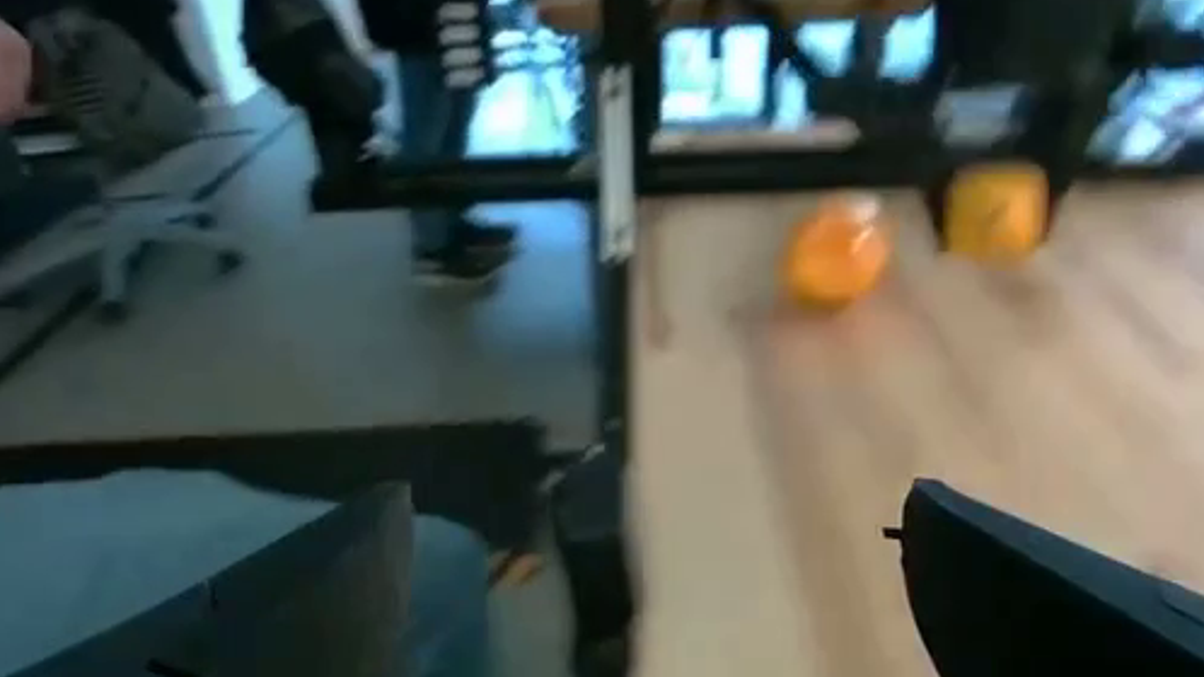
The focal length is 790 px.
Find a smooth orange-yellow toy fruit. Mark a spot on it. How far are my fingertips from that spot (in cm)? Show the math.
Where the fingertips would meet: at (679, 530), depth ≈ 10.9 cm
Smooth orange-yellow toy fruit: at (837, 247), depth ≈ 49.8 cm
Ahead = object depth − fingertip depth = 49.8 − 10.9 = 38.9 cm
Right of the fingertips ≈ 13.8 cm
Down from the fingertips ≈ -11.2 cm
Total distance = √(ahead² + right² + down²) = √(38.9² + 13.8² + (-11.2)²) = 42.8 cm
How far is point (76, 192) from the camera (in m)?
2.852
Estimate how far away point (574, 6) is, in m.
1.562
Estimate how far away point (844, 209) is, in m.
0.517
